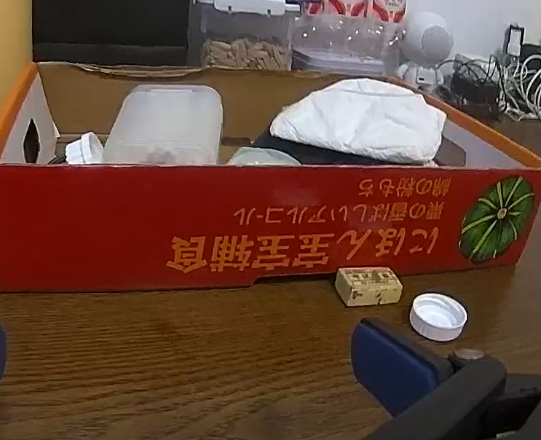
- What distance separates pixel <255, 56> from the camera? Answer in millimetres. Reply in plain English.
- Roughly 591 millimeters from the viewpoint.
- Out of pixel <265, 343> and pixel <143, 153>, which one is the farther away? Reply in plain English.
- The more distant is pixel <143, 153>.
- Along the viewing direction, how far away is pixel <269, 188>? Answer in millimetres. Reply in plain English.
- The depth is 256 millimeters.
- Estimate the camera's range to pixel <218, 280>. Answer in millimetres. Reply in plain English.
- Estimated at 276 millimeters.
